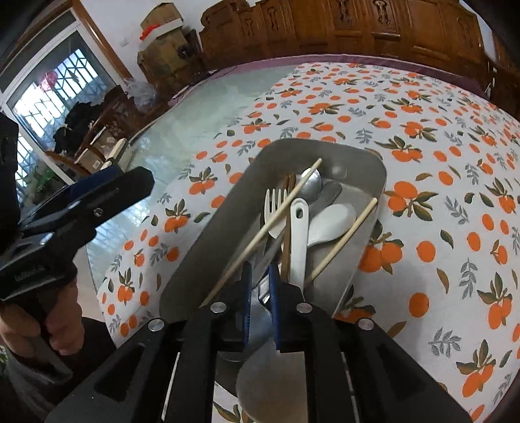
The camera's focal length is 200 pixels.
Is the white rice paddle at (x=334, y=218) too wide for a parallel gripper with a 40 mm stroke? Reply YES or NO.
NO

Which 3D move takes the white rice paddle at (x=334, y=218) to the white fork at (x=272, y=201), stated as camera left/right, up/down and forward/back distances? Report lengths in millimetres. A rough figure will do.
Left by 52 mm; up by 15 mm; forward by 23 mm

